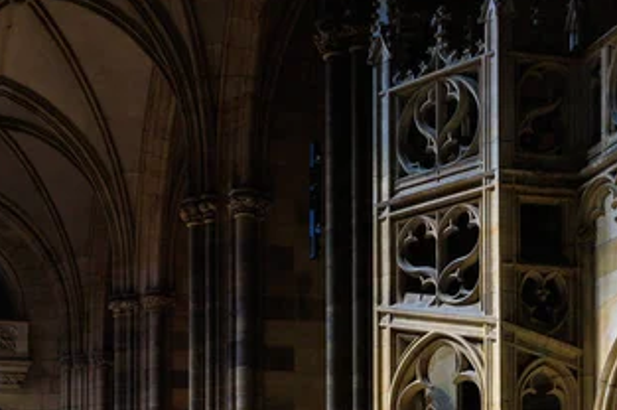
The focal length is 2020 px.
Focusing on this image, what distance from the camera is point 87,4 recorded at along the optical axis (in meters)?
23.9

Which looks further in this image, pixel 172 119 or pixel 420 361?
pixel 172 119

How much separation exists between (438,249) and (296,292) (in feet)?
27.5

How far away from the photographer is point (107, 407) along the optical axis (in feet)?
101

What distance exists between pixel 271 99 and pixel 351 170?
5.49m

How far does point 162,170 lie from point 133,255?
1.42 metres

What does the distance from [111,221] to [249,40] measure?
263 inches

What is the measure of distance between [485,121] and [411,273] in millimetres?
1427

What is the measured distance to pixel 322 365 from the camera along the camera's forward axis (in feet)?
74.4

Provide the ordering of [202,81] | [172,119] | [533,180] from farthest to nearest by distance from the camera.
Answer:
[172,119] > [202,81] > [533,180]

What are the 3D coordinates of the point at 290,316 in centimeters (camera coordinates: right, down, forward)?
(-20, 126, 2276)

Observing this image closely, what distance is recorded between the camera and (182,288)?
92.1ft

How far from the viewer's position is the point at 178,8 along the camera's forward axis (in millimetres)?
22593

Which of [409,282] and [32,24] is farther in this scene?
[32,24]

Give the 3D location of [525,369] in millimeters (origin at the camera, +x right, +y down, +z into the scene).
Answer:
(1502, 1140, 13919)

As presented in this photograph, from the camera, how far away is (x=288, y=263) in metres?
23.2

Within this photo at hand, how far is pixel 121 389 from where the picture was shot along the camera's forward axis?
28.7 metres

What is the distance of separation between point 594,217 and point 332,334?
3.58 meters

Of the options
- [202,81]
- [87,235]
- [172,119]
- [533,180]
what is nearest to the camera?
[533,180]

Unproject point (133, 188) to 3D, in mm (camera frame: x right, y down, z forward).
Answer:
(-2396, -229, 27640)

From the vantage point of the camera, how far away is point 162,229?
27575 mm

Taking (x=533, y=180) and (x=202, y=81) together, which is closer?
(x=533, y=180)

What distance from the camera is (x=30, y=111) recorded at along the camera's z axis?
27.9 metres
